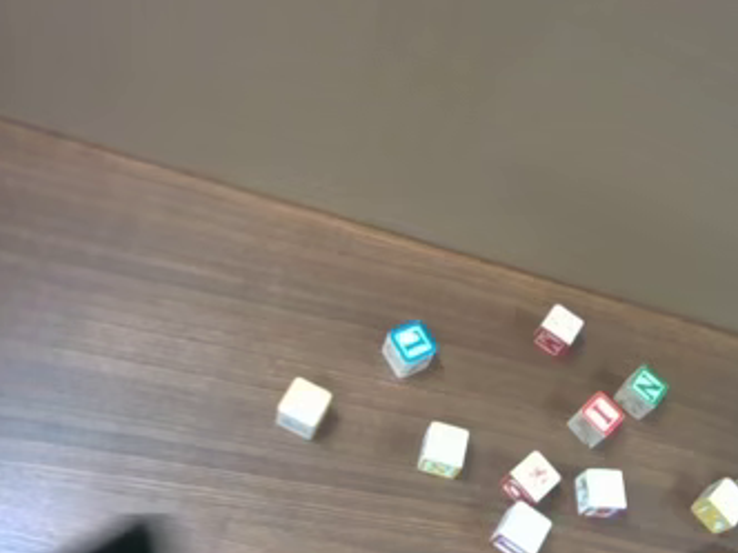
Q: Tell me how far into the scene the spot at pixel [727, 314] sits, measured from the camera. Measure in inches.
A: Roughly 25.8 in.
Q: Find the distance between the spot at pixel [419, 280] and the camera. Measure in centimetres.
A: Roughly 65.8 cm.
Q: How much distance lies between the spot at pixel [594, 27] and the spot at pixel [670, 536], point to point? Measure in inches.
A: Roughly 15.8 in.
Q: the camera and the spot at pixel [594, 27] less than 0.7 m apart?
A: Yes.
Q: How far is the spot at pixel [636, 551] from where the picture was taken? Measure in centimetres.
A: Roughly 54.4 cm.
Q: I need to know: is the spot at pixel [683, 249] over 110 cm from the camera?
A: No.
